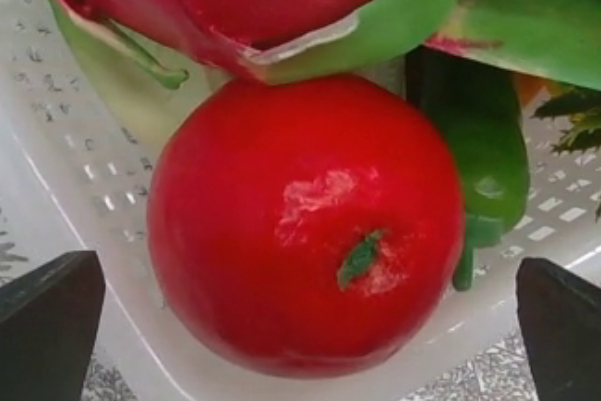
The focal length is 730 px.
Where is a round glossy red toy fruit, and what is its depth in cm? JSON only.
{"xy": [305, 208], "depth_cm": 15.1}
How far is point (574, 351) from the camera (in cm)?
12.0
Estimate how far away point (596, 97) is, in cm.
18.3
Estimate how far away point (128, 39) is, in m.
0.169
